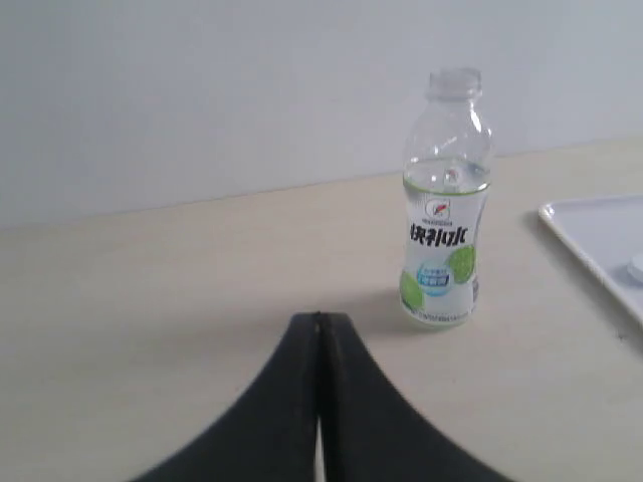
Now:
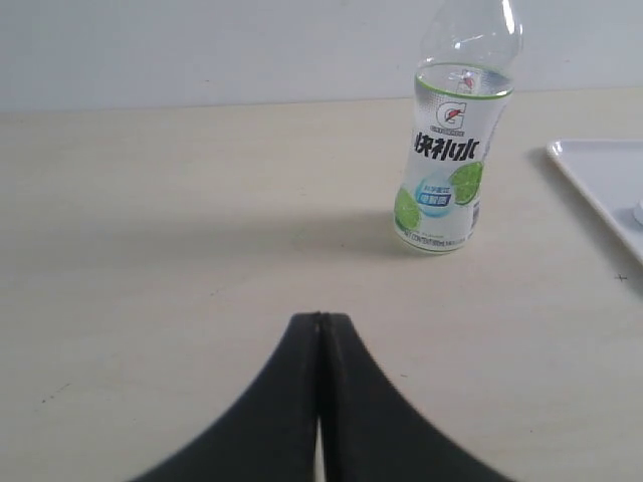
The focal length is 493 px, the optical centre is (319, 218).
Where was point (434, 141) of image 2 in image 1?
[426, 231]
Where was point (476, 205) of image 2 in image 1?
[475, 280]
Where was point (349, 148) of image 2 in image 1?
[354, 227]
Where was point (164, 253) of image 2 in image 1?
[192, 352]
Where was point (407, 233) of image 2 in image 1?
[414, 311]
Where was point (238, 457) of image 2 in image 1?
on the gripper
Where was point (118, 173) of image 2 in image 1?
[145, 275]
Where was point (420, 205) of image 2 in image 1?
[422, 286]
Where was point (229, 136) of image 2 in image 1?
[243, 226]
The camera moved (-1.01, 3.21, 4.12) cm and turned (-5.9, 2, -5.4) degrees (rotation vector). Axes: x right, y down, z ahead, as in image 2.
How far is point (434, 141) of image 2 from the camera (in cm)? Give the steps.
In image 1: (426, 231)
Lens distortion: small
With the camera's turn undone = (426, 231) rotated by (5.9, -2, 5.4) degrees = (409, 189)
Disparity in y = 189 - 141 = 48 px
Pixels from centre = 189 - 218 = -29 px
Depth = (focal length × move down - pixels from centre × move ahead) / disparity = (493 × 3.21 - (-29) × 4.12) / 48 = (1582.53 - (-119.48)) / 48 = 1702.01 / 48 = 35.5 cm
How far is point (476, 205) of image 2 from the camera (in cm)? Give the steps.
In image 1: (475, 280)
Lens distortion: small
With the camera's turn undone = (475, 280) rotated by (5.9, -2, 5.4) degrees = (451, 242)
Disparity in y = 242 - 205 = 37 px
Pixels from centre = 242 - 218 = 24 px
Depth = (focal length × move down - pixels from centre × move ahead) / disparity = (493 × 3.21 - 24 × 4.12) / 37 = (1582.53 - 98.88) / 37 = 1483.65 / 37 = 40.1 cm
